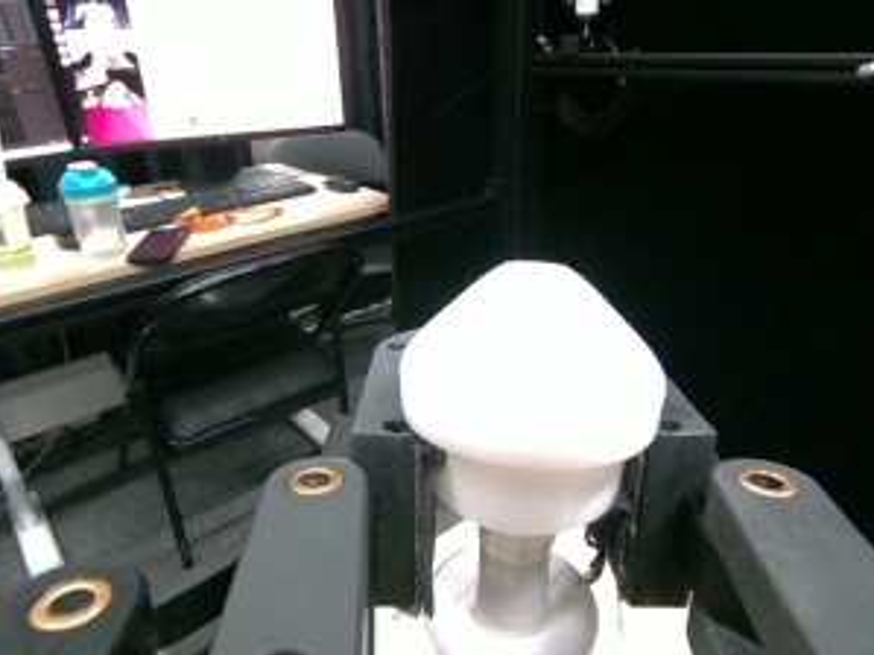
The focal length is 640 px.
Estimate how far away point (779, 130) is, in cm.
105.3
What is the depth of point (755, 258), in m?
1.172
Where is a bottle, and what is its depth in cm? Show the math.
Position in the image: (86, 182)
Edges: (79, 163), (113, 257)
Apparent span = sqrt((113 - 79)^2 + (257 - 163)^2) = 100 px
True span: about 16.4 cm
Depth = focal length * true span / apparent span = 640 * 16.4 / 100 = 105.0 cm
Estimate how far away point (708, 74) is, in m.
1.028
